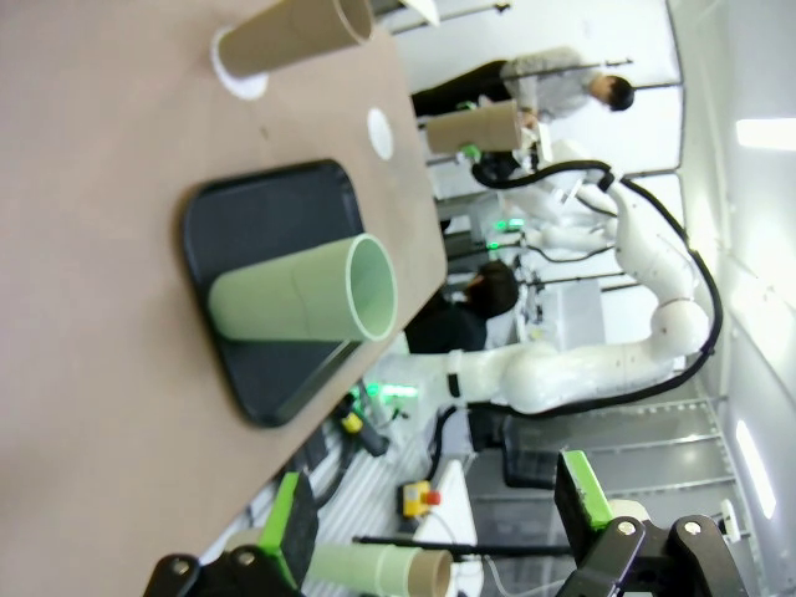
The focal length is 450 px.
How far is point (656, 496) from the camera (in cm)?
285.4
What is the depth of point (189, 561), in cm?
8.4
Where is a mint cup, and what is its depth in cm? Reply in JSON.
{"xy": [327, 292], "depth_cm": 33.2}
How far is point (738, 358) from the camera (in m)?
3.190
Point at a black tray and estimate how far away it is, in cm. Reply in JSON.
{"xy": [244, 220], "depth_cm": 45.3}
